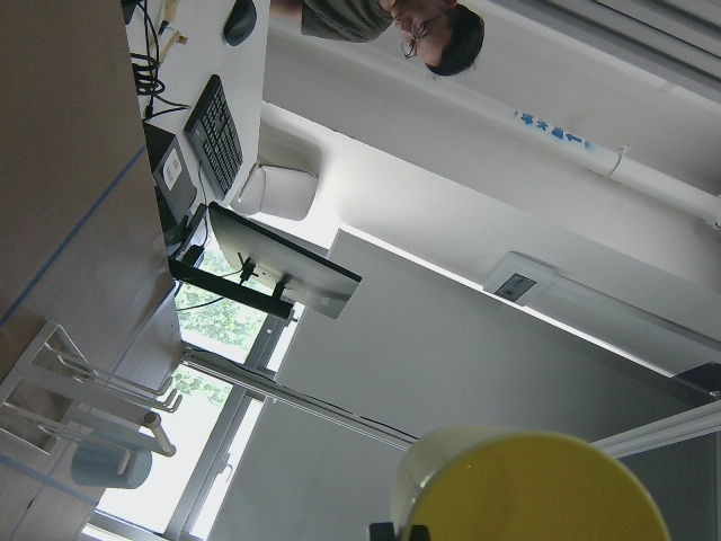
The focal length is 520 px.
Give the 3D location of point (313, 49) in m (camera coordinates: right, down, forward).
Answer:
(-0.214, -1.013, 2.363)

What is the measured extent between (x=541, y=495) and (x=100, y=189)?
0.61 metres

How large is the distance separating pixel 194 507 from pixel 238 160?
5.742 ft

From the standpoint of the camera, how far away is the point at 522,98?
2611 mm

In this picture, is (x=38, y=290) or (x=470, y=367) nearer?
(x=38, y=290)

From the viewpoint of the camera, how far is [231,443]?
2.58m

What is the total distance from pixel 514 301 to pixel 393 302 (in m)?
0.64

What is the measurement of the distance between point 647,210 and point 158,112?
2276mm

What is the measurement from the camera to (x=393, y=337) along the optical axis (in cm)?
271.0

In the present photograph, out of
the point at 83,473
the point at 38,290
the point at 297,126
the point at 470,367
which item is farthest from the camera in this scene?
the point at 470,367

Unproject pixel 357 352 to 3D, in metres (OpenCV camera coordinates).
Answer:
(-0.017, 0.398, 2.648)

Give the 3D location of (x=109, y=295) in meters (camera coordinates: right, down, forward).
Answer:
(-0.376, 0.033, 0.784)

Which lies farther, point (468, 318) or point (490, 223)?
point (468, 318)

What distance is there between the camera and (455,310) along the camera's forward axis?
2.83 m

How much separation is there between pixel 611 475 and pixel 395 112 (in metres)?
2.34

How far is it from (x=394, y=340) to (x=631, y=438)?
5.911 ft

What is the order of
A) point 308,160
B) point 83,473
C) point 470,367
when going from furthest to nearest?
point 470,367, point 308,160, point 83,473

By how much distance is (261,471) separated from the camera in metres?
2.36

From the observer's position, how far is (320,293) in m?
1.17

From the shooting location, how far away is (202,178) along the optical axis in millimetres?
1290

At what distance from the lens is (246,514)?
228.3 centimetres

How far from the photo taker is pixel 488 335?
9.235 ft

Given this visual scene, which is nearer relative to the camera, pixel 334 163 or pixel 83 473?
pixel 83 473
